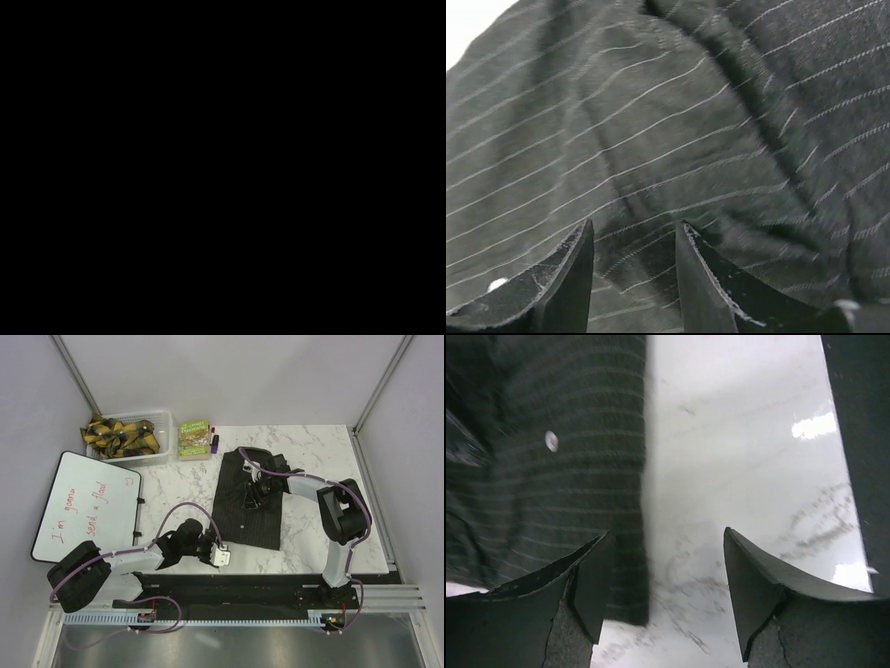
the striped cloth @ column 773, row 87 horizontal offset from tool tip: 1.9 in right
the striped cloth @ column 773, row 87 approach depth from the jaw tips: 1.1 in
